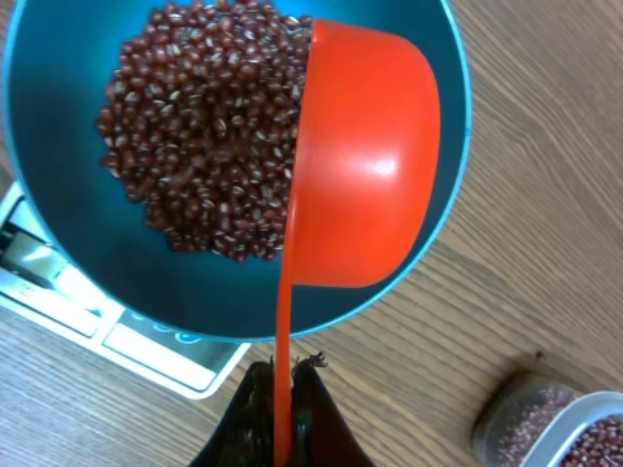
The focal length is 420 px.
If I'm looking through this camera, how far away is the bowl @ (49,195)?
5.6 in.
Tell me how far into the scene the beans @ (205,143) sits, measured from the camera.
7.3 in.
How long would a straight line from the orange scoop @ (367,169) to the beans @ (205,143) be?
4.4 in.
